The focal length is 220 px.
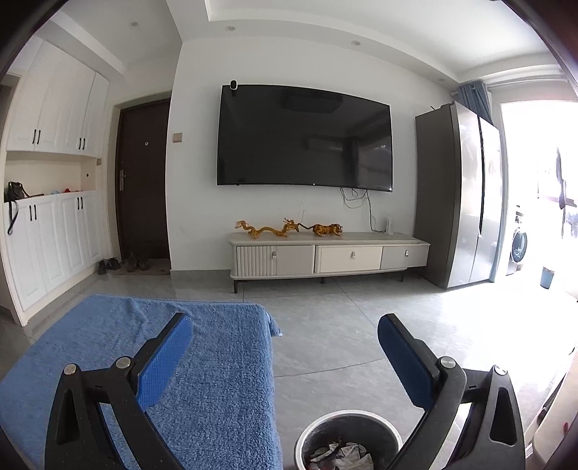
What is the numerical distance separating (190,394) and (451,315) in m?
1.692

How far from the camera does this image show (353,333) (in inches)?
46.20

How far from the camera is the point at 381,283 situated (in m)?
1.824

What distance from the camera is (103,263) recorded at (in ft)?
6.183

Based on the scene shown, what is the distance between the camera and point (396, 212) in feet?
6.512

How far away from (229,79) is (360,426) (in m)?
2.275

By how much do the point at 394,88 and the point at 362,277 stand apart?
201.1 cm

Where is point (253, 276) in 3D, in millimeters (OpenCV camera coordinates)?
(-235, 180, 1623)

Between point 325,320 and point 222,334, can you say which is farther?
point 325,320

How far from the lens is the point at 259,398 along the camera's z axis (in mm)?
285

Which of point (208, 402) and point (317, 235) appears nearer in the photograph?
point (208, 402)

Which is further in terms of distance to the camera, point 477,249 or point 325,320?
point 477,249

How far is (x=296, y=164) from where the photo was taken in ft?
5.505

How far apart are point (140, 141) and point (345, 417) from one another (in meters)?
2.938

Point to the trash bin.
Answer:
(347, 439)

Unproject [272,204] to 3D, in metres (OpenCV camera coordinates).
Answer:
(-0.103, -0.384, 1.764)

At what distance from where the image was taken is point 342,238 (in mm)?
1747

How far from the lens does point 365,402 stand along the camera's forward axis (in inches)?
27.37
